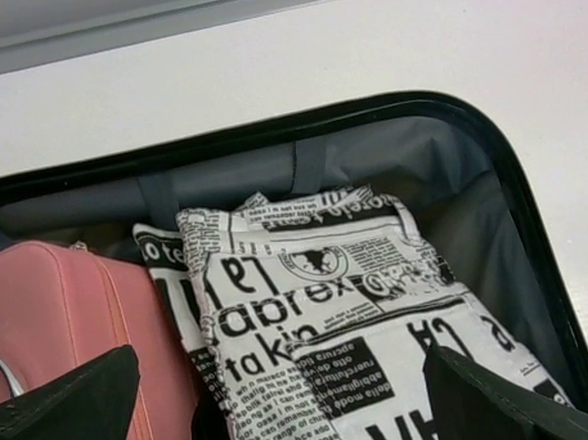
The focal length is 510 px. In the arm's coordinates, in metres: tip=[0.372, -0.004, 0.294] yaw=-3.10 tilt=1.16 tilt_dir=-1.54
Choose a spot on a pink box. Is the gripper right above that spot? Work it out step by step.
Pink box: at (27, 371)
Where the gripper would land: (288, 396)
Offset right in the image ~ -0.137 m
Offset up in the image ~ 0.014 m
Image right, in the arm's axes = (cos(yaw), sin(yaw)) = (cos(-3.10), sin(-3.10)) = (-0.999, -0.042)
Image up, in the arm's axes = (-sin(yaw), cos(yaw)) = (0.042, -0.999)
Move = offset right * image right + offset up * image up = -0.137 * (-0.999, -0.042) + 0.014 * (0.042, -0.999) = (0.137, -0.008) m
Target = tip + move = (0.372, -0.004) + (0.137, -0.008) = (0.509, -0.012) m
Length of the move = sqrt(0.137**2 + (-0.008)**2) = 0.137 m
Lined up (within 0.02 m)? 0.137 >= 0.02, so no
